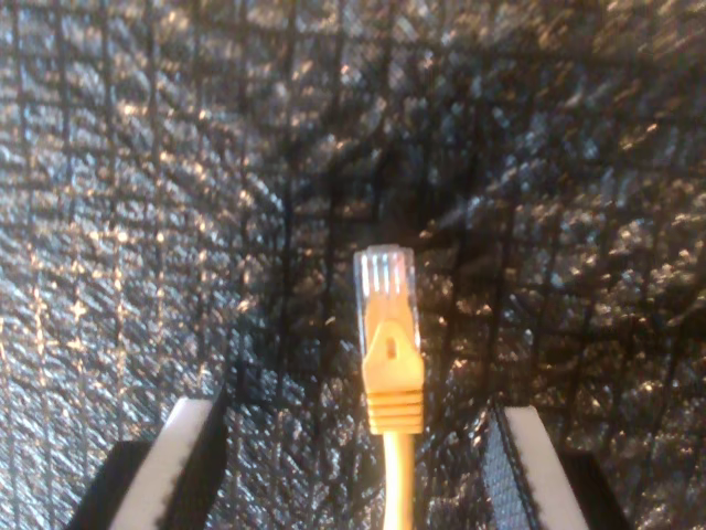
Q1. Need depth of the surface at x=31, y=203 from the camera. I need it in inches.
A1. Somewhere near 5.5 in.

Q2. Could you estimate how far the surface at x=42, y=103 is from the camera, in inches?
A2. Somewhere near 5.2 in.

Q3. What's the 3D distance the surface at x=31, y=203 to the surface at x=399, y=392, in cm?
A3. About 8.5 cm apart.

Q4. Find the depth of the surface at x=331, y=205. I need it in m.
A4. It's roughly 0.133 m from the lens.

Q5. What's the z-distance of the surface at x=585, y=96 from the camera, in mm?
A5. Somewhere near 120 mm.

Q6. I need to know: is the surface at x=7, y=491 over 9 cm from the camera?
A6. Yes

